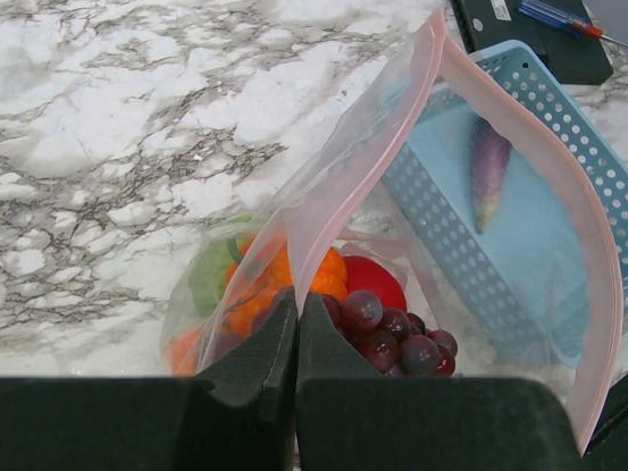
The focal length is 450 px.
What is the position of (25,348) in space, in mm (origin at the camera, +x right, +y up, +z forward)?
(-228, -90, 350)

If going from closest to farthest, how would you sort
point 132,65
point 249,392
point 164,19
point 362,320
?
1. point 249,392
2. point 362,320
3. point 132,65
4. point 164,19

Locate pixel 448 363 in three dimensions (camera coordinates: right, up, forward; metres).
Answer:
(0.071, -0.068, 0.231)

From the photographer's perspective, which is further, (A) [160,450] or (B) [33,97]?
(B) [33,97]

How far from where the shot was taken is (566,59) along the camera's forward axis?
1.913ft

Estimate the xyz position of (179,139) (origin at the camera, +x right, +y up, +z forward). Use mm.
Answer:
(-133, 96, 446)

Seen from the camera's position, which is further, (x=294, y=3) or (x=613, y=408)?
(x=294, y=3)

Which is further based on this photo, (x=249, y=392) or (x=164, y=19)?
(x=164, y=19)

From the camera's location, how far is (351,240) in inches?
17.41

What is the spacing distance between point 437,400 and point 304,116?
478 mm

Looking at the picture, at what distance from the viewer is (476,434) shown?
0.030 meters

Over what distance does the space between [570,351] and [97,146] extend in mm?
510

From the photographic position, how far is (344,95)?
510 mm

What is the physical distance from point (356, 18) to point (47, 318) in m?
0.476

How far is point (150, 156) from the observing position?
433mm

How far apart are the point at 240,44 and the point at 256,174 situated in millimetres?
165

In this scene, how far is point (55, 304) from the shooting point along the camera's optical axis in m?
0.367

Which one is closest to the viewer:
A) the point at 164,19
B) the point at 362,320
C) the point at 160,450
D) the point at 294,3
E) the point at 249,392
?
the point at 160,450

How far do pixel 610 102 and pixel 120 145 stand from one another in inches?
24.79

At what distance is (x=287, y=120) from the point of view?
48.1 centimetres

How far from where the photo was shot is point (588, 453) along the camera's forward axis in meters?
0.417

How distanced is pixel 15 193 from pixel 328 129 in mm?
305

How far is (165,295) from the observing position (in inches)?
15.26
